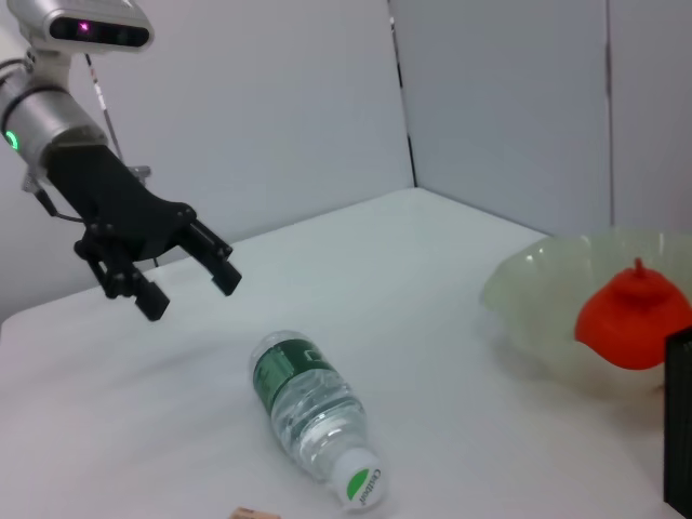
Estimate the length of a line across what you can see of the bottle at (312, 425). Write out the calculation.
Physical size ≈ 5.9 cm
Endpoints: (283, 446), (355, 396)
Apparent size = √((355 - 283)² + (446 - 396)²) = 88 px
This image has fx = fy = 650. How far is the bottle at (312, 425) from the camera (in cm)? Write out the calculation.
Depth = focal length · physical size / apparent size = 650 · 5.9 / 88 = 43.6 cm
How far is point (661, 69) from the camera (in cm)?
54.4
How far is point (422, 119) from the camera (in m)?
0.93
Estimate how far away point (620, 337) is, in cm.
46.6
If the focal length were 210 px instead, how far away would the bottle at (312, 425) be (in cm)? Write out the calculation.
Depth = focal length · physical size / apparent size = 210 · 5.9 / 88 = 14.1 cm
